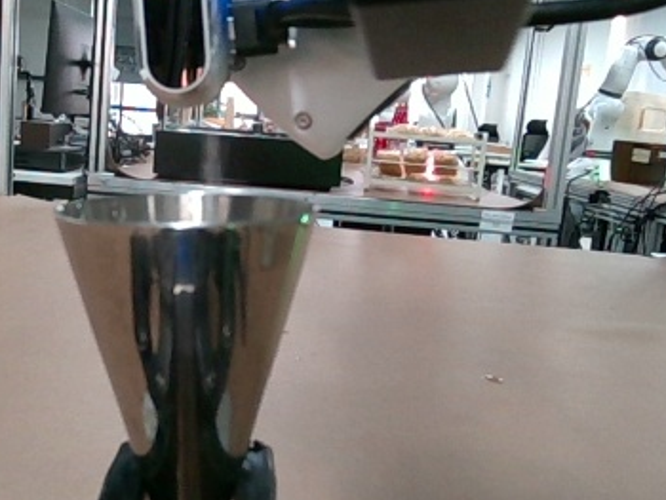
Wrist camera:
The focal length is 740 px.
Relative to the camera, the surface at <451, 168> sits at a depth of 2215 mm.
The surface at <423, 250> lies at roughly 1134 mm from the camera.
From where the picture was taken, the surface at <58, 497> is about 322 mm away.
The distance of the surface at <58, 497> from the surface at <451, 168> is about 1981 mm.
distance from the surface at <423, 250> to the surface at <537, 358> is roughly 510 mm
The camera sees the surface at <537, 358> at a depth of 633 mm.
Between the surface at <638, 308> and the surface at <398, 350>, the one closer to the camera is the surface at <398, 350>.
